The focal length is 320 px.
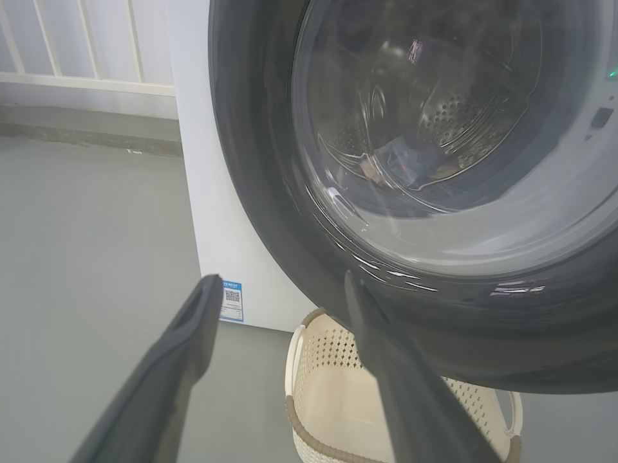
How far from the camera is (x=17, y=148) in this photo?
42.45 inches

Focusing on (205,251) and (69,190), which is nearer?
(205,251)

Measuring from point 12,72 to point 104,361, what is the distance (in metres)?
1.230

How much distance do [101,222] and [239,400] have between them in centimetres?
63.6

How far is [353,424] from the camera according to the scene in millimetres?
515

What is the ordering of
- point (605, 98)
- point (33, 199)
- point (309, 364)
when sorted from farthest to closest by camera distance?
point (33, 199), point (309, 364), point (605, 98)

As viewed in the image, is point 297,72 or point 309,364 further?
point 309,364

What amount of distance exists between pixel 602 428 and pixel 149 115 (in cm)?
155.4

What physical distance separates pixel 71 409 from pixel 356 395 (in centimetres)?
47.2

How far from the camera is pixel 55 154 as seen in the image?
1.078 metres

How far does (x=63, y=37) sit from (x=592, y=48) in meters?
1.400

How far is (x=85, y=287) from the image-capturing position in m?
0.653

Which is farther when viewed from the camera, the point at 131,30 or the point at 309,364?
the point at 131,30

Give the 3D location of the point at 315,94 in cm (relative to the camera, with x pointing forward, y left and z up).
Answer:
(39.2, -0.8, 16.8)

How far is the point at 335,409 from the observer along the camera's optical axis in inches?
20.90

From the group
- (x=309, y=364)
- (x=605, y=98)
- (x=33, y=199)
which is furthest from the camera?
(x=33, y=199)

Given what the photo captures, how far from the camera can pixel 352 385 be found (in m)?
0.572

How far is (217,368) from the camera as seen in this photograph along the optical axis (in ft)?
1.825

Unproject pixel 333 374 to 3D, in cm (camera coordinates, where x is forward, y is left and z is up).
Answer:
(58.0, -4.7, -27.0)

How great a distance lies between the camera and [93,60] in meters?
1.049

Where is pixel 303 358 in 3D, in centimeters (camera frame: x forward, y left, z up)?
(50.2, 0.9, -20.8)

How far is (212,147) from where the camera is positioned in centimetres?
43.5
